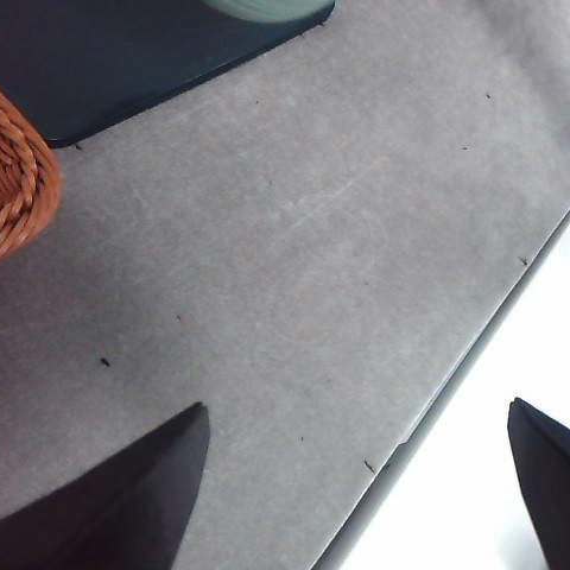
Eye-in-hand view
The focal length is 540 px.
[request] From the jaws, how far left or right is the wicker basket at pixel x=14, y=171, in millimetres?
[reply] 146 millimetres to the left
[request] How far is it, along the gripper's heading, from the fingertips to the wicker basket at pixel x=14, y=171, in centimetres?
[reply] 12.5 centimetres
